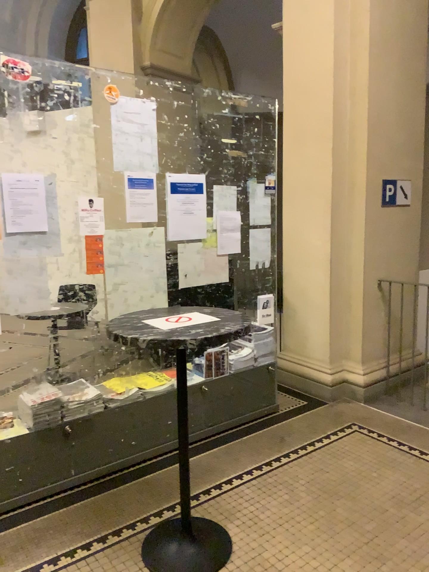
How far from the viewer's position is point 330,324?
3994 millimetres

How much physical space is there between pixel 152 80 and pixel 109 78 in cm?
27

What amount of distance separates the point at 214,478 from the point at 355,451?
97 centimetres

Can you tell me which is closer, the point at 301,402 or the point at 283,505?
the point at 283,505

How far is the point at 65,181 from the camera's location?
8.53 ft

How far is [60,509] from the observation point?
101 inches

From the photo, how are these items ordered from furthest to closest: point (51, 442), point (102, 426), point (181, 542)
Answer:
point (102, 426), point (51, 442), point (181, 542)

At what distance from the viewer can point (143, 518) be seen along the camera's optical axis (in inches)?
97.2

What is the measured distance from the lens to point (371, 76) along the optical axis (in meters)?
3.70

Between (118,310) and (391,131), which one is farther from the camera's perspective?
(391,131)

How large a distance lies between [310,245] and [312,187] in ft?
1.60

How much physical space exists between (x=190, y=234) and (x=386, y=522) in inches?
78.4

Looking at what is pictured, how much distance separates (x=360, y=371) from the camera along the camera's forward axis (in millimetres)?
4000

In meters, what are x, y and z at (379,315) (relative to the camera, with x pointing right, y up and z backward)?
(1.45, -0.31, -4.14)

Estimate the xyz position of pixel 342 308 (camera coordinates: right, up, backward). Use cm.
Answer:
(108, -24, -398)

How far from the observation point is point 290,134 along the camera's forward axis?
4.06 metres

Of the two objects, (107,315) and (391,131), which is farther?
(391,131)

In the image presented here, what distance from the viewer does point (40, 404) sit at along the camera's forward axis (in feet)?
8.68

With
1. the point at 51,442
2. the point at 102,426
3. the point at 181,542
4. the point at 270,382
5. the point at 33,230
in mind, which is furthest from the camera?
the point at 270,382

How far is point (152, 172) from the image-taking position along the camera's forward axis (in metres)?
2.91

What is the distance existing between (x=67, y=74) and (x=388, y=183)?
271 cm

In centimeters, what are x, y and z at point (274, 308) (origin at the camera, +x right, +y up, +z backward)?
(55, -26, -429)

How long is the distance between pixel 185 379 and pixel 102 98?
181 cm
